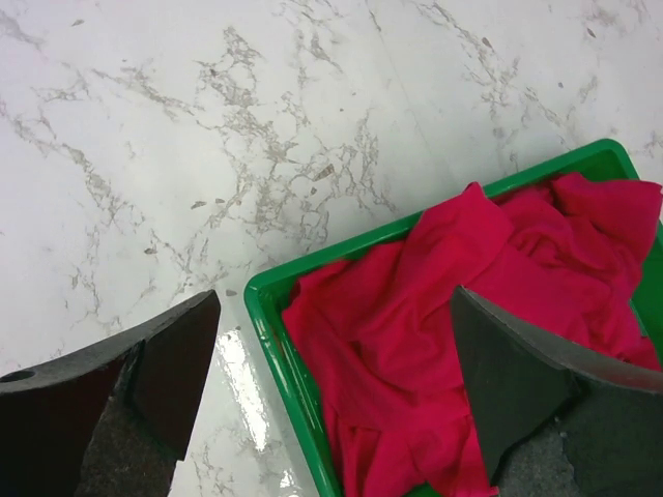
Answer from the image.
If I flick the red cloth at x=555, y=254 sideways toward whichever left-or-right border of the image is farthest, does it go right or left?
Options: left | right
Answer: left
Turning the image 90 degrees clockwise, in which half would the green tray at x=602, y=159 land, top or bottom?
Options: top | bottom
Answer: bottom
